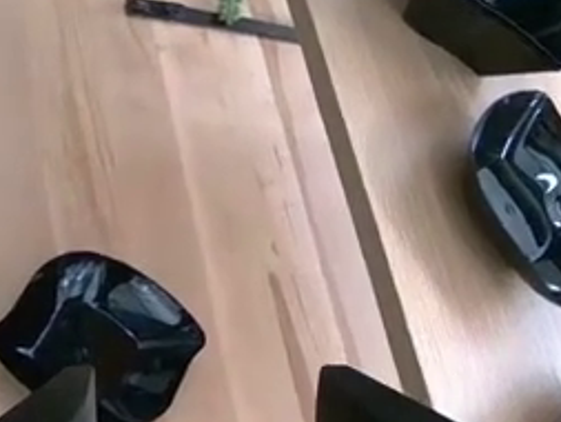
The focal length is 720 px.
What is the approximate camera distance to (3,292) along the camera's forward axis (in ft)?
1.105

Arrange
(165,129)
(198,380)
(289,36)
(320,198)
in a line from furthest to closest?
(289,36)
(320,198)
(165,129)
(198,380)

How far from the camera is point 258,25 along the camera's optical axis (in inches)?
21.32

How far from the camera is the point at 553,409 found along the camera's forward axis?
29.4cm

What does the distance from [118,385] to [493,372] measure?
15.9 centimetres

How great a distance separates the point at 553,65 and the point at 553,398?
0.488 feet

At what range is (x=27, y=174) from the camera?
0.376 meters

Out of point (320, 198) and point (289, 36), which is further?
point (289, 36)

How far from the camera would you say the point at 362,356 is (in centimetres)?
45.4

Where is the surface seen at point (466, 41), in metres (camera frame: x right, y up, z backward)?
(0.084, 0.078, -0.361)

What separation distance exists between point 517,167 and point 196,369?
18.5cm

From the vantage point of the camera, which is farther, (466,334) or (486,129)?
(486,129)

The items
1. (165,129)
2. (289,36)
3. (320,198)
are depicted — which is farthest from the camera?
(289,36)

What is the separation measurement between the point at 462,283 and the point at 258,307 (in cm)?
15.4

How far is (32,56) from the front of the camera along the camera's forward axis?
16.34 inches

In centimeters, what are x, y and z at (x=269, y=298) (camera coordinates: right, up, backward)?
(-0.8, -5.3, -43.3)

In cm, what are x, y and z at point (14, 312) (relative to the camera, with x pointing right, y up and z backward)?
(-12.1, -4.6, -31.1)

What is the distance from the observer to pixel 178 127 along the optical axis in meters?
0.456

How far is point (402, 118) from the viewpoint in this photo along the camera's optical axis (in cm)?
32.7

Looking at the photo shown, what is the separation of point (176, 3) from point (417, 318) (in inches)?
12.58

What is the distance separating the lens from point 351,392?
9.5 cm

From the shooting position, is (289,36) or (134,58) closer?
(134,58)

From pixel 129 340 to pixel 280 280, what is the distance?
0.439 ft
